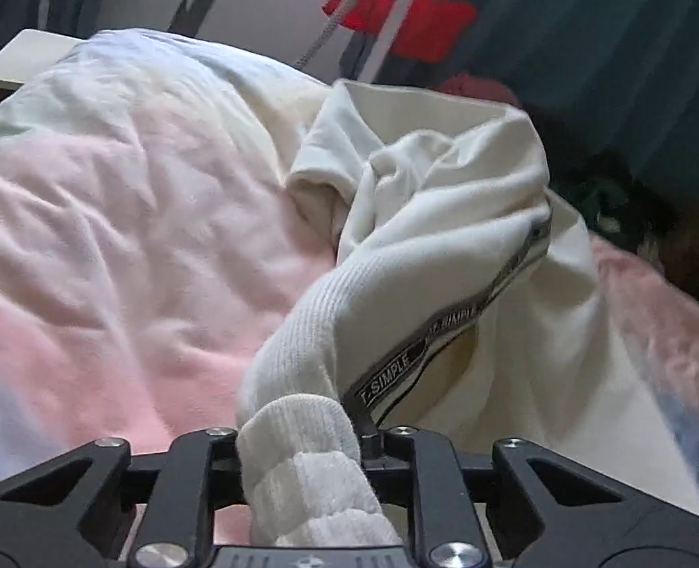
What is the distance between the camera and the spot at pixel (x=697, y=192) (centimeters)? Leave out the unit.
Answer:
175.9
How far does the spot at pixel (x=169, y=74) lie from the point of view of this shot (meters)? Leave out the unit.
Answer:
0.450
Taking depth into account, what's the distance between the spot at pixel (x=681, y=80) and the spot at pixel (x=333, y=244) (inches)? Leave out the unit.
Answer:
74.5
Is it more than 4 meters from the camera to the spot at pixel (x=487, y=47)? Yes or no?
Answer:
No.
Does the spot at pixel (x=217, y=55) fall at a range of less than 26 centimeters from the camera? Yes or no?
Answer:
No.
